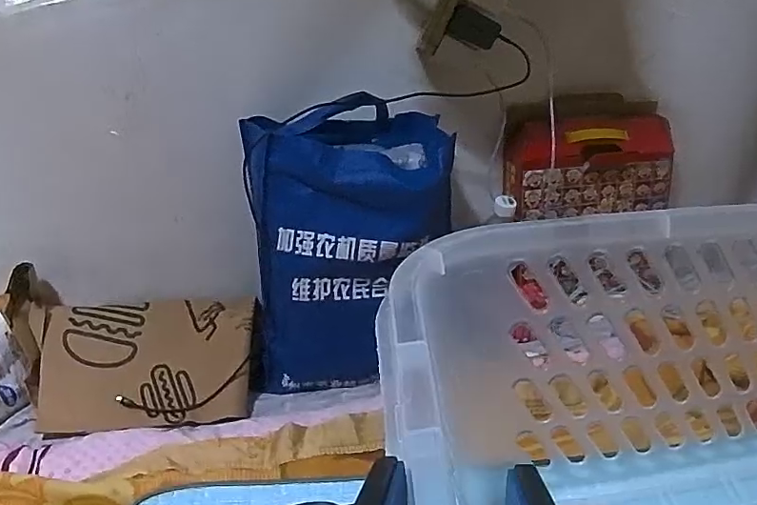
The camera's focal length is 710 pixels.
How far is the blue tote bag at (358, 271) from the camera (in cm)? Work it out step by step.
Real size ≈ 38.1 cm
Edges: (344, 96), (368, 381)
Apparent size = √((368 - 344)² + (381 - 96)²) = 286 px
Distance = focal length × real size / apparent size = 710 × 38.1 / 286 = 94.6 cm
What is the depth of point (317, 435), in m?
0.770
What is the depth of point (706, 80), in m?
1.075
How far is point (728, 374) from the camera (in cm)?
29.8
